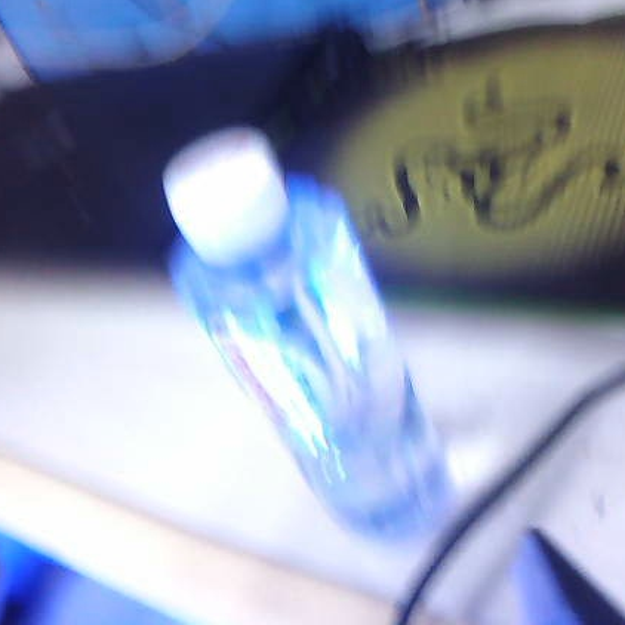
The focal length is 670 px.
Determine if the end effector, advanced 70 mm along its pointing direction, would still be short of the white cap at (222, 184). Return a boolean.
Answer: True
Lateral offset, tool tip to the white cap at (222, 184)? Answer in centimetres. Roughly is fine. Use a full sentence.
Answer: The horizontal offset in the image from the tool tip to the white cap at (222, 184) is 2 cm to the left.
